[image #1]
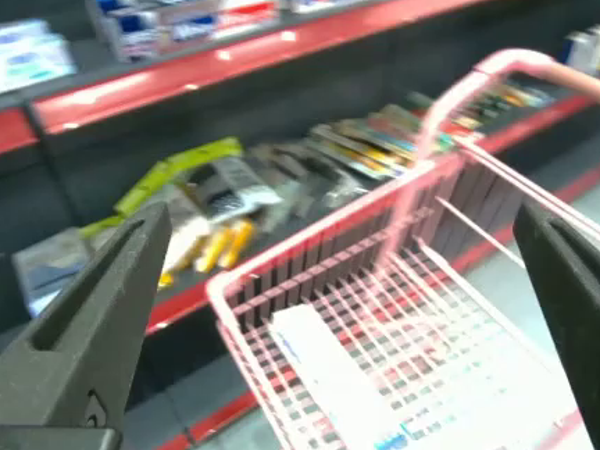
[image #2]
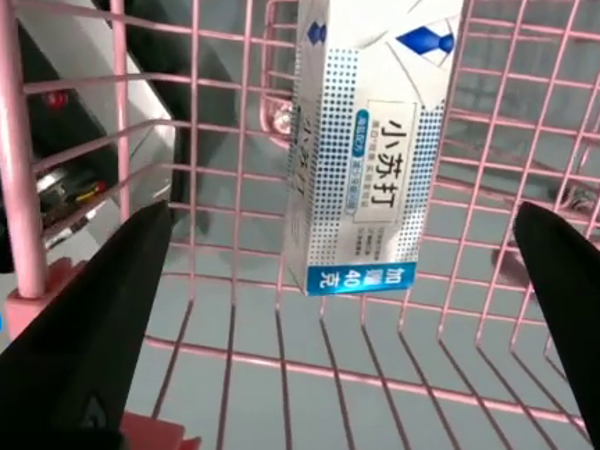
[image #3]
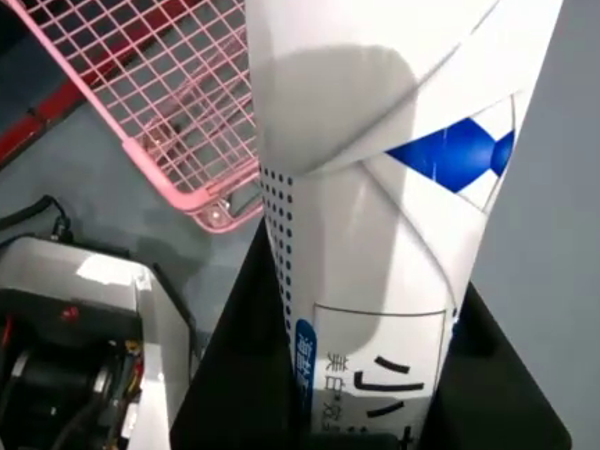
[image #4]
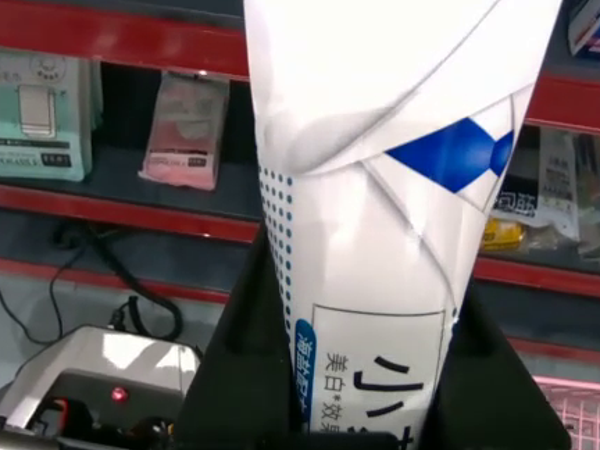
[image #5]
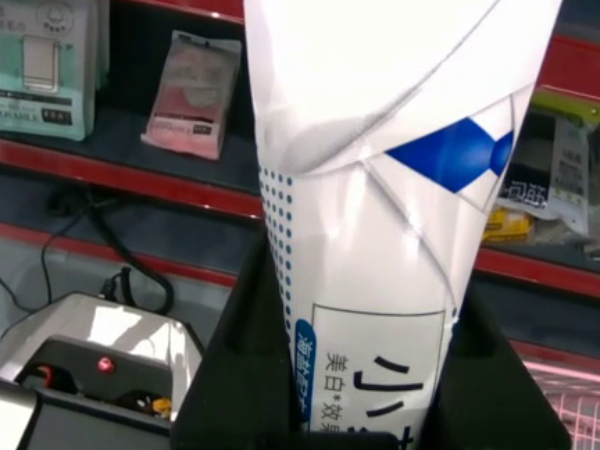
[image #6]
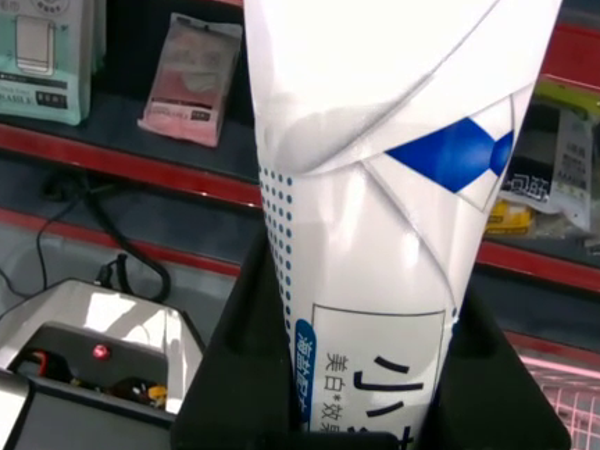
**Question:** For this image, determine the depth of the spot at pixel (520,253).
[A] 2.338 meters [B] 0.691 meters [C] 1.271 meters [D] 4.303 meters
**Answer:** B

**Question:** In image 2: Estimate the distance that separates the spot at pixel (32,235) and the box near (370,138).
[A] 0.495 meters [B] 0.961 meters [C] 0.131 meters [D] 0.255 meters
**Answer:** C

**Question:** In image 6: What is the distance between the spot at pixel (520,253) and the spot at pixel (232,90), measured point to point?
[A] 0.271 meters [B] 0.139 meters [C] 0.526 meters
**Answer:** C

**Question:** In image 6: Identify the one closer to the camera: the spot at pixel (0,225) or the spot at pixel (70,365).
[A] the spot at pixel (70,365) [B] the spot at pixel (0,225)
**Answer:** A

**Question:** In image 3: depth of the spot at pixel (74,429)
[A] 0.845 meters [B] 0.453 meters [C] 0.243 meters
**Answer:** A

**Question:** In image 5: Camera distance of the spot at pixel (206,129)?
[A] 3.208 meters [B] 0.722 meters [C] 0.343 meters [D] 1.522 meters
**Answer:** B

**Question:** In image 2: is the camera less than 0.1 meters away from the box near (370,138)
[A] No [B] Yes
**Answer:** A

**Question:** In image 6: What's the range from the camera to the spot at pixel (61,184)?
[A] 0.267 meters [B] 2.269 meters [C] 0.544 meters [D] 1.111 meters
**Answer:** D

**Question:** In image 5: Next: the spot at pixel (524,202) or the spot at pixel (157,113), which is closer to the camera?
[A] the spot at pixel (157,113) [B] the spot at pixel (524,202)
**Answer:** B

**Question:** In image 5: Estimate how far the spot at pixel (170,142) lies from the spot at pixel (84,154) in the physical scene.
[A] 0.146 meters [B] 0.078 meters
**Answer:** A

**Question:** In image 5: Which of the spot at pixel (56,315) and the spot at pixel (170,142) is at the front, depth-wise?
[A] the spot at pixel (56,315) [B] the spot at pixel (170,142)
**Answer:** B

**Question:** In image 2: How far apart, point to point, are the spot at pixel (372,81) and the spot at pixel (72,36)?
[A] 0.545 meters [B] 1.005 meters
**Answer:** A

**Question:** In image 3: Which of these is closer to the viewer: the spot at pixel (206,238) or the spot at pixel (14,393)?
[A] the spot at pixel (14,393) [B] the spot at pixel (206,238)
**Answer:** A

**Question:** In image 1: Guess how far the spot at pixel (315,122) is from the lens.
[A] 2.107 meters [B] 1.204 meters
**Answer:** B

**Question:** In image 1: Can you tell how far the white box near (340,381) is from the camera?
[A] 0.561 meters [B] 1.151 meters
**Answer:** A

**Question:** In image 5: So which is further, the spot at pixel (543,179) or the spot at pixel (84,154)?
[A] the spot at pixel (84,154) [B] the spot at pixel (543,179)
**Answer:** A

